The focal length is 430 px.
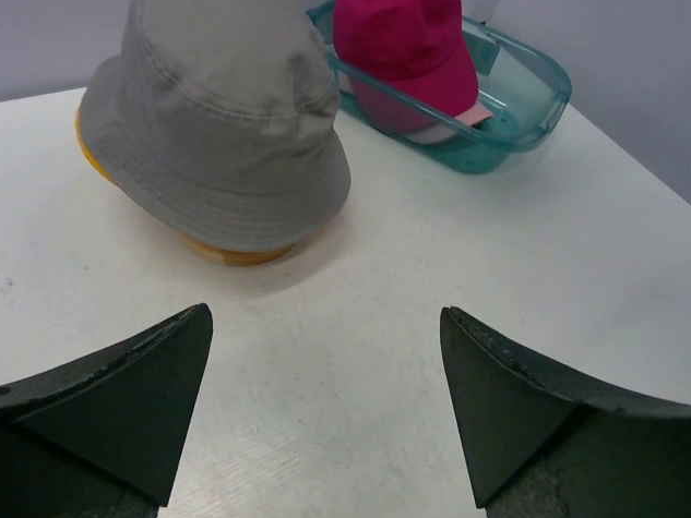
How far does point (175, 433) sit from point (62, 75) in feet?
2.016

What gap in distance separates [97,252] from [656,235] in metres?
0.680

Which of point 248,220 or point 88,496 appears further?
point 248,220

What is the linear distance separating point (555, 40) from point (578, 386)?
0.866 metres

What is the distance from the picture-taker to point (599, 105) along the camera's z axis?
73.5 cm

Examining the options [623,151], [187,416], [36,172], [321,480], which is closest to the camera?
[187,416]

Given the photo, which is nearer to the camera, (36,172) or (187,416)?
(187,416)

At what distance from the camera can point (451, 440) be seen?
37.9 cm

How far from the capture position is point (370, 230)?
502 mm

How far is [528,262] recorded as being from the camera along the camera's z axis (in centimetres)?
50.9

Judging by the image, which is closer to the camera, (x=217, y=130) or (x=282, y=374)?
(x=217, y=130)

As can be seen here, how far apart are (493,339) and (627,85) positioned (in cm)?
77.3

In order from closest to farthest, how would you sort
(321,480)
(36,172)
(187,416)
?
(187,416) < (321,480) < (36,172)

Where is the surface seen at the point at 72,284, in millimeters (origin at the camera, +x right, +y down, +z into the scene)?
(-266, 25, 412)

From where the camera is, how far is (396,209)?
52.6 cm

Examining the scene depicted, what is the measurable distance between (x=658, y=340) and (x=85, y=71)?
0.775 metres

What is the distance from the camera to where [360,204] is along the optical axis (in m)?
0.524

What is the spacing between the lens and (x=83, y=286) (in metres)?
0.412

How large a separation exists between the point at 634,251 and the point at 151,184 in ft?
1.852

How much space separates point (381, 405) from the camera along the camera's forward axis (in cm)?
38.8

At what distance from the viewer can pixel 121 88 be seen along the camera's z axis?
1.052 feet

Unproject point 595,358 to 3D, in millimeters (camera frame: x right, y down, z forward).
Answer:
(262, 104, 447)

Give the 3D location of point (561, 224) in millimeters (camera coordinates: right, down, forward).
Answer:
(279, -45, 554)
